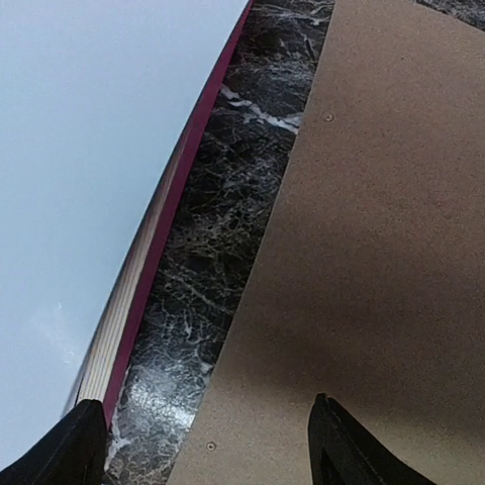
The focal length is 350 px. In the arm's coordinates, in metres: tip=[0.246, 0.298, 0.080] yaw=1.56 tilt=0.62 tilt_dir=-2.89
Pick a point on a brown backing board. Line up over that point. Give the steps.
Brown backing board: pixel (389, 302)
Where the gripper would land: (233, 370)
Gap right in the image ≈ 0.077 m
Gap up in the image ≈ 0.031 m
Image right, in the arm's axes = (cos(yaw), sin(yaw)) = (cos(1.56), sin(1.56)) = (0.011, 1.000)
Image up, in the arm's axes = (-sin(yaw), cos(yaw)) = (-1.000, 0.011)
Move = gap right × image right + gap up × image up = 0.077 × (0.011, 1.000) + 0.031 × (-1.000, 0.011) = (-0.030, 0.077) m
Target = tip + move = (0.246, 0.298) + (-0.030, 0.077) = (0.216, 0.375) m
Distance to move = √((-0.030)² + 0.077²) = 0.083 m
Lined up before moving (within 0.02 m)? 0.083 ≥ 0.02, so no
